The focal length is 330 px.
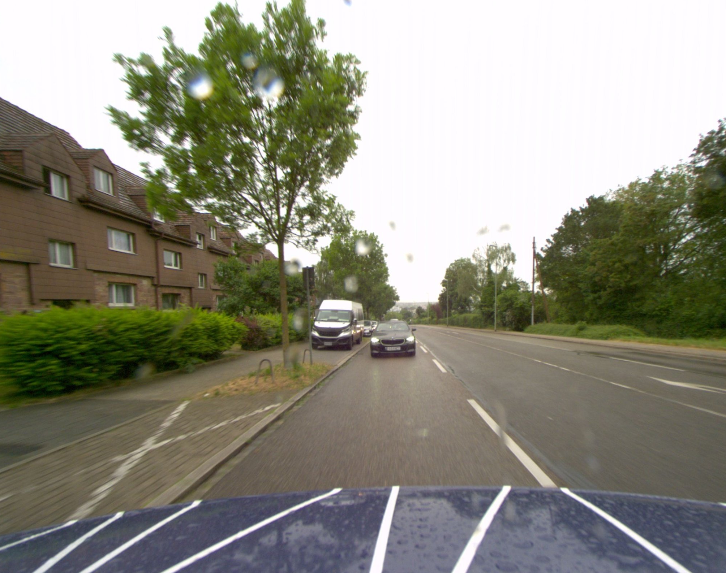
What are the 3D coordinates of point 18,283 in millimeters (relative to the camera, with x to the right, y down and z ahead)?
(-12326, -3, 13408)

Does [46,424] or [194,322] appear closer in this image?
[46,424]

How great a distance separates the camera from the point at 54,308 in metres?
15.8

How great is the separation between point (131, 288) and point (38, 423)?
15209 mm

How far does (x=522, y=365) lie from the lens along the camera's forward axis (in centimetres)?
1012

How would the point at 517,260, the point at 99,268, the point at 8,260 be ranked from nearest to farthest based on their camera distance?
1. the point at 8,260
2. the point at 99,268
3. the point at 517,260

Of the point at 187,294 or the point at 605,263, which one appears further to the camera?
the point at 605,263

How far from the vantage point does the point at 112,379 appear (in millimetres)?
7975

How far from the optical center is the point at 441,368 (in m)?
10.5

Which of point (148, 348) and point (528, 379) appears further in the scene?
point (148, 348)

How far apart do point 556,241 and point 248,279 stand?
104 feet

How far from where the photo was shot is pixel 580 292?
32.7m

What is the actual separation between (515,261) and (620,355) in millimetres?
35852

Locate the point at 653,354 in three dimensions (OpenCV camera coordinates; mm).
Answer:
(12571, 2891, 12732)

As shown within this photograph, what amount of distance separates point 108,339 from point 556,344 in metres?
20.3

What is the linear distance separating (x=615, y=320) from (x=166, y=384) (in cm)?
3133

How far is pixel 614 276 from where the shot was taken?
23574 millimetres

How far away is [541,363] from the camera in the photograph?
10378 millimetres

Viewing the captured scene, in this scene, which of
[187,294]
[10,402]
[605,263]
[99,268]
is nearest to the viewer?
[10,402]

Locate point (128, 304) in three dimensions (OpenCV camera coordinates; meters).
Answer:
(-12.24, 1.06, 18.86)

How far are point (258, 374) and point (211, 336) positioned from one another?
3177 millimetres

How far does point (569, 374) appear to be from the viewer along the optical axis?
830 centimetres

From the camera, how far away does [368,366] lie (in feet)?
37.8
